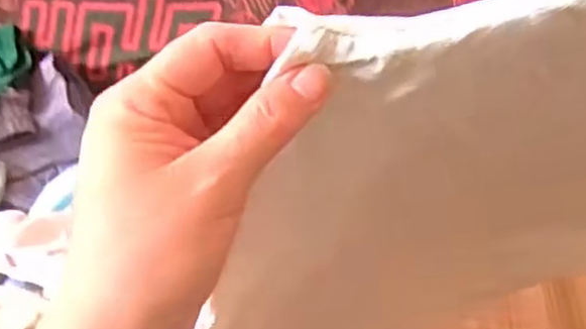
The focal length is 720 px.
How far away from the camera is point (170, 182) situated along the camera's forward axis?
0.782 ft

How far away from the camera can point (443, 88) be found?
28.2 cm

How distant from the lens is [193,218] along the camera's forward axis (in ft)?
0.791

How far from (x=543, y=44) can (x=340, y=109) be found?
0.264 ft

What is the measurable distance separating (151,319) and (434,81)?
0.442 ft

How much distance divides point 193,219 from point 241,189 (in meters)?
0.021

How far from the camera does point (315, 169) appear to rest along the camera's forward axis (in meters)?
0.301

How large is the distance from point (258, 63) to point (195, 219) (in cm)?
6.3

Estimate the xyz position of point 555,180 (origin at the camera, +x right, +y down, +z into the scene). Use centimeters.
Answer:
(14.0, 0.8, 37.1)

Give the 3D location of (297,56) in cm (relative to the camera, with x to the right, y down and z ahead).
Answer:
(0.2, -3.9, 26.2)

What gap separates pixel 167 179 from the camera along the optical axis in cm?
23.8

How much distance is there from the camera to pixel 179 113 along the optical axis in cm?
25.4

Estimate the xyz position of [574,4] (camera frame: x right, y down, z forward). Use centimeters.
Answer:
(10.0, -5.7, 24.6)

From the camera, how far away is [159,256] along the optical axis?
0.780 feet

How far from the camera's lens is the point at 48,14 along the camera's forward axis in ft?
3.256

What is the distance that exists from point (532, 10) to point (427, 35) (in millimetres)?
39

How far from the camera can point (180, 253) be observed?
242mm
